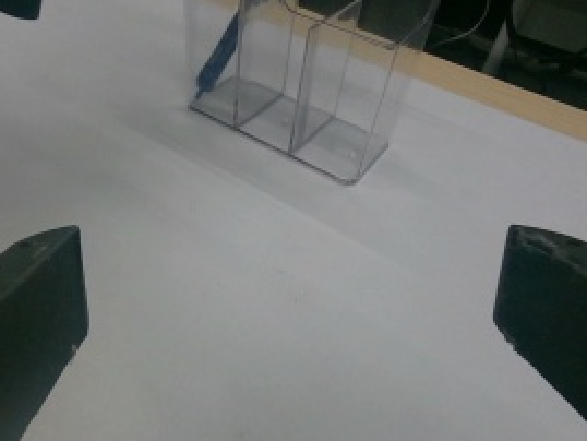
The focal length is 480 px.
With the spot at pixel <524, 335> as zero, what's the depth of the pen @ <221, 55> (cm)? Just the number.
18.5

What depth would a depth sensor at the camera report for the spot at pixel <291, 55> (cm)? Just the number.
24.9

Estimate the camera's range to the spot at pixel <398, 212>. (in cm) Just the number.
27.0

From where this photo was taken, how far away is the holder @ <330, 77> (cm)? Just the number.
24.7

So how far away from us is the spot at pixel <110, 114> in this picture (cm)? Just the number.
29.8

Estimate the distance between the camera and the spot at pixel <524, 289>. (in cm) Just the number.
8.9

